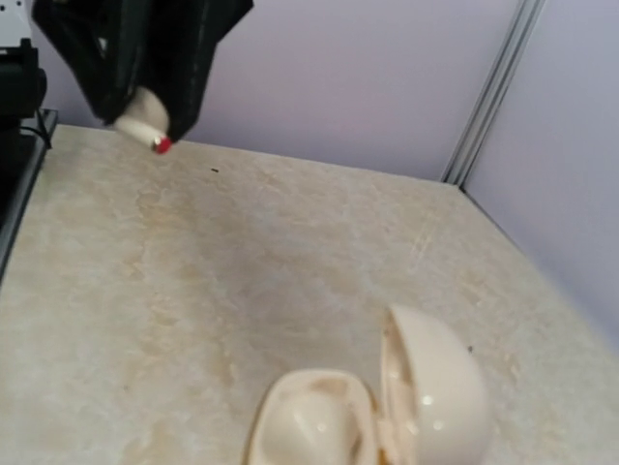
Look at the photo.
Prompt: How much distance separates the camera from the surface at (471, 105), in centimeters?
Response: Somewhere near 90.5 cm.

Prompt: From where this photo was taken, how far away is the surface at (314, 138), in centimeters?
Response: 84.6 cm, roughly.

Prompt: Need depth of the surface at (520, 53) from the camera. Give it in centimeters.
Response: I'd estimate 83.3 cm.

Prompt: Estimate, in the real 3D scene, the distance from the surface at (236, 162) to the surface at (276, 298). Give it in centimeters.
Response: 29.9 cm or so.

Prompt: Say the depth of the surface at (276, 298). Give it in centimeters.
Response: I'd say 47.6 cm.

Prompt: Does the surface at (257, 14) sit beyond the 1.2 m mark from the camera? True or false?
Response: False.

